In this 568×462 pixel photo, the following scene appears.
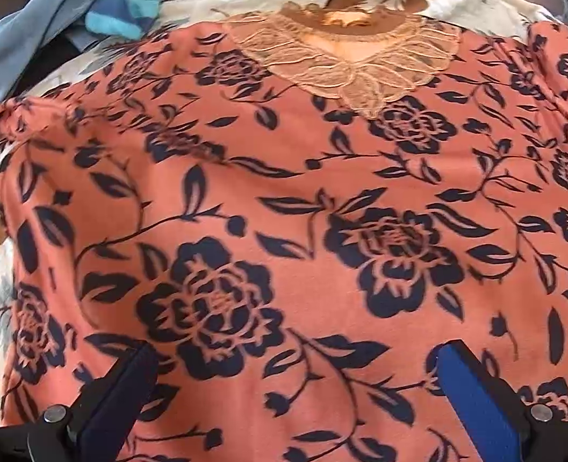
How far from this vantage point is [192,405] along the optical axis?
0.475 ft

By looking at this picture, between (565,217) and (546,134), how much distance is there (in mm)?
106

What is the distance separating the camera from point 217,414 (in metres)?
0.145

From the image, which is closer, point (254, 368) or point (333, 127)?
point (254, 368)

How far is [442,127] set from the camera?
9.29 inches

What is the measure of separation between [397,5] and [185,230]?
41.6 centimetres

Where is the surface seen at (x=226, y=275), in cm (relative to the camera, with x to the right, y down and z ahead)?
(-3.0, 2.3, 16.8)

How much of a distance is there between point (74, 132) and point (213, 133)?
10.8cm

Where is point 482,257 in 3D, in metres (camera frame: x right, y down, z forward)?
(0.113, 0.014, 0.164)

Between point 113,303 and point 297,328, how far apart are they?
0.094 meters

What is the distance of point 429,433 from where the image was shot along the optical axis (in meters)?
0.131

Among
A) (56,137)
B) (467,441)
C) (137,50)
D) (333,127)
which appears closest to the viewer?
(467,441)

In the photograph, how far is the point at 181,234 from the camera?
0.175 m

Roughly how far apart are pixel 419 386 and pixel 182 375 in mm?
119

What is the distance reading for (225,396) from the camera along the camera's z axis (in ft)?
0.488

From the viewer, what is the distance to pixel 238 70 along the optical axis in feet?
0.943

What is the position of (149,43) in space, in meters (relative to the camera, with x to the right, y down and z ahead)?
(-0.164, -0.229, 0.331)

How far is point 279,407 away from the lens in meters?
0.146

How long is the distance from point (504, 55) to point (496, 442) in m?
0.394

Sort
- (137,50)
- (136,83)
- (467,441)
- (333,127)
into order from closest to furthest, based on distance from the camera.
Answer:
(467,441)
(333,127)
(136,83)
(137,50)

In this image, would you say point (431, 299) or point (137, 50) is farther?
point (137, 50)

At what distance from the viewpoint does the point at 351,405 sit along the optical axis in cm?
14.3

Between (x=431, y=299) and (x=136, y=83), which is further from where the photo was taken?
(x=136, y=83)
